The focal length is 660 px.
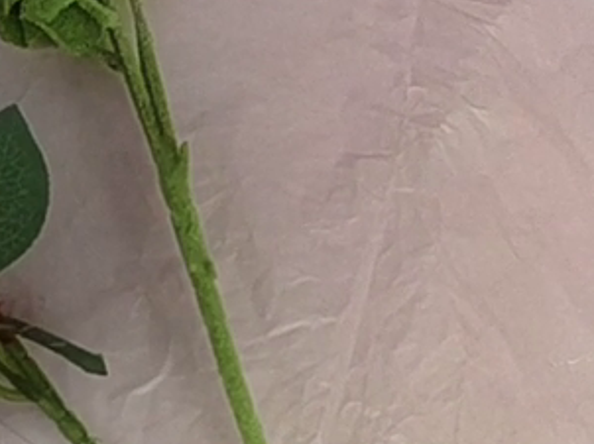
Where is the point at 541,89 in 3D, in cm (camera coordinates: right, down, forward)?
(12.8, -6.9, 32.6)

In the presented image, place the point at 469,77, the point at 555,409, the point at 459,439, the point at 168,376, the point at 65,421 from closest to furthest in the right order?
the point at 65,421
the point at 168,376
the point at 459,439
the point at 555,409
the point at 469,77

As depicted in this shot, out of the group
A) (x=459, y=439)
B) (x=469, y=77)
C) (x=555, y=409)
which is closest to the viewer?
(x=459, y=439)

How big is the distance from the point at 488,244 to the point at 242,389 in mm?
133

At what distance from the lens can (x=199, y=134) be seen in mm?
231

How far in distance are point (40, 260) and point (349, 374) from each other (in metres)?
0.111

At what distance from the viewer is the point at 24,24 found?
0.211 m

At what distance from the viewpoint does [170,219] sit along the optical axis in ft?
0.712

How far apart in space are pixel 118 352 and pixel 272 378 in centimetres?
5.1

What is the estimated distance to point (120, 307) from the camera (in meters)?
0.201

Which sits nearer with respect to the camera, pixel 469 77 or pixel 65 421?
pixel 65 421

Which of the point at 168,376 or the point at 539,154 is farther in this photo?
the point at 539,154

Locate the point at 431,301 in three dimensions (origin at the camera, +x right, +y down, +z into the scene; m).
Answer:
(0.052, 0.030, 0.251)

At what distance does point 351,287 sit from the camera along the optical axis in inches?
9.36

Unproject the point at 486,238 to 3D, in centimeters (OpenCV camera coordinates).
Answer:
(8.1, 0.6, 27.6)

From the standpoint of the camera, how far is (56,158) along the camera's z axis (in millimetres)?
207

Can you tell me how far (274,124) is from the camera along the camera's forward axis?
24.6 centimetres

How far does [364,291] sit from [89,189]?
0.103 m

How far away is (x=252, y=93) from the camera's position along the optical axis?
9.71 inches

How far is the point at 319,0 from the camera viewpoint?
0.915ft

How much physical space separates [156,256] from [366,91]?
0.116 m

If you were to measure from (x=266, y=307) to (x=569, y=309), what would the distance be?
15.3 cm

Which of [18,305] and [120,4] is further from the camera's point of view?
[120,4]
